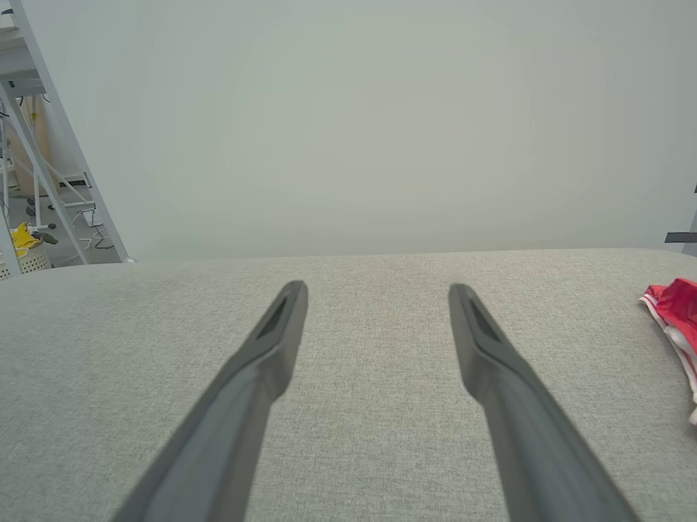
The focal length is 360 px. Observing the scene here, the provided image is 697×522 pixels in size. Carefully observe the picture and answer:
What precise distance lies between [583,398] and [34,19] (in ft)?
3.357

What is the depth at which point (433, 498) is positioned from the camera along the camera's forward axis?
7.86 inches

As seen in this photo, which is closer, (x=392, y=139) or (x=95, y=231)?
(x=392, y=139)

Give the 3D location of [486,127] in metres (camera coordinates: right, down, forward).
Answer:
(0.229, -0.221, 0.579)

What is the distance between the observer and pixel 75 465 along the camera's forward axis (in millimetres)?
247

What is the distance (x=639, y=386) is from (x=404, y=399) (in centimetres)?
17.2

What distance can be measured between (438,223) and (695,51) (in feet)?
1.494

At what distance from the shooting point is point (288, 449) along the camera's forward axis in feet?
0.780

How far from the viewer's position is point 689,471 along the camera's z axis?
19.0 cm

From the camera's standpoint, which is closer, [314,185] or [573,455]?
[573,455]

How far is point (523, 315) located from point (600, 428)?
124 mm

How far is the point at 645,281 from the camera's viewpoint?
1.198 ft

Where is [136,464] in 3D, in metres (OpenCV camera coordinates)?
(-0.143, 0.138, 0.242)

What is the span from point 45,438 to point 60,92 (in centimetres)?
73.9

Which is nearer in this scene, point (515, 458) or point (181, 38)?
point (515, 458)

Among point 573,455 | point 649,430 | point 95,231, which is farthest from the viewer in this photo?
point 95,231

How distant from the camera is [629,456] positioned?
0.667 feet

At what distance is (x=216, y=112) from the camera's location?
66.6cm

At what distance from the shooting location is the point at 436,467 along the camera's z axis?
214 millimetres

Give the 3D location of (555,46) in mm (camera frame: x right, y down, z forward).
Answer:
(308, -320, 506)

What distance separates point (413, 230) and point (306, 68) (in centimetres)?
34.3

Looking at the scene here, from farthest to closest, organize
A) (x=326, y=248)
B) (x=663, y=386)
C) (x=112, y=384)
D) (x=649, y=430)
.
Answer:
1. (x=326, y=248)
2. (x=112, y=384)
3. (x=663, y=386)
4. (x=649, y=430)

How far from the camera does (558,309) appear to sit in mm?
333
